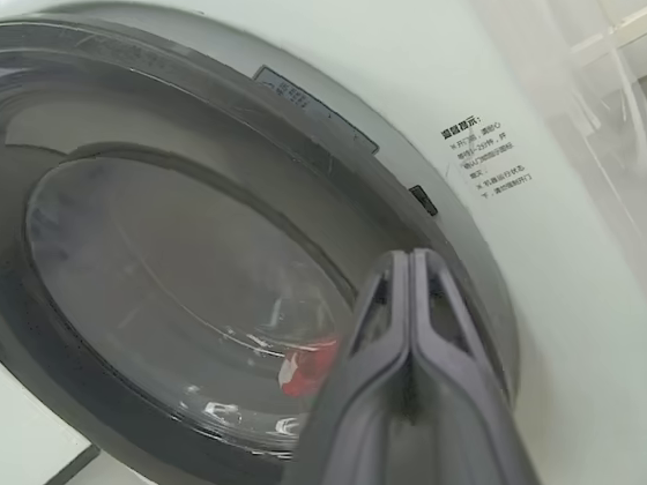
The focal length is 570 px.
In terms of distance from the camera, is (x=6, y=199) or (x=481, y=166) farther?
(x=6, y=199)

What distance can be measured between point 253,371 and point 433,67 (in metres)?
0.39

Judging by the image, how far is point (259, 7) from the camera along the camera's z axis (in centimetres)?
27.4

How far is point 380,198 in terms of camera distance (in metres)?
0.26

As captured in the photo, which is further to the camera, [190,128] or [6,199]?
[6,199]

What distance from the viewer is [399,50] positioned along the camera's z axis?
0.26 meters

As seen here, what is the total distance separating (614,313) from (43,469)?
199.0 centimetres

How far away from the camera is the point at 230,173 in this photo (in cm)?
28.1

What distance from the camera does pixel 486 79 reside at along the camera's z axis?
25.0 cm

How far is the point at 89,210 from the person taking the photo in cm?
46.8

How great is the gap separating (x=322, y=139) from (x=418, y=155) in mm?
54

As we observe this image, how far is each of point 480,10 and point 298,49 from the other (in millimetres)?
90

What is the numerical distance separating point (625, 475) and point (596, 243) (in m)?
0.20

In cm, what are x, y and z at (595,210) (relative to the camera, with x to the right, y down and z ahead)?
(13.5, -1.6, 27.2)

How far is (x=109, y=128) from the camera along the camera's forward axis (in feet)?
1.03

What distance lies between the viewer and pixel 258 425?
0.55 meters

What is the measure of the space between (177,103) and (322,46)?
74mm

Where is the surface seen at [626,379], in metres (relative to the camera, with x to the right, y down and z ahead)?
(0.182, 0.083, 0.328)

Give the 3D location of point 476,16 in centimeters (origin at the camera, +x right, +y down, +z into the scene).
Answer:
(6.6, -9.9, 24.0)

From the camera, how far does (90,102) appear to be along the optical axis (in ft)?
0.99

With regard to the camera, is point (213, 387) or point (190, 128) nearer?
point (190, 128)
